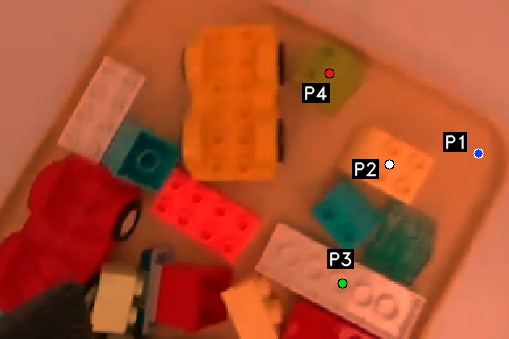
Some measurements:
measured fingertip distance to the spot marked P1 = 24.3 centimeters
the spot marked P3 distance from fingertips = 20.6 centimeters
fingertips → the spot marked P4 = 21.4 centimeters
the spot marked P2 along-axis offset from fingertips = 18.5 centimeters
